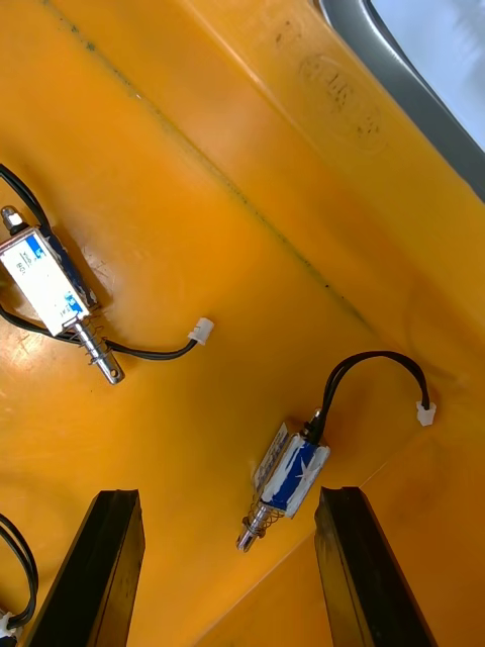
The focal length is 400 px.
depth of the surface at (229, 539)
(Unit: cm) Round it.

15 centimeters

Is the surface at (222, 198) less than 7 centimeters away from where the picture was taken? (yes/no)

no

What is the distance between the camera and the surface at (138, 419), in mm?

141 millimeters

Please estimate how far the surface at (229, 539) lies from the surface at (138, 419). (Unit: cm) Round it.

6 centimeters

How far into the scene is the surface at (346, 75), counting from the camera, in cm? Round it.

6 centimeters

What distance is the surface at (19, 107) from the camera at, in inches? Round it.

5 inches

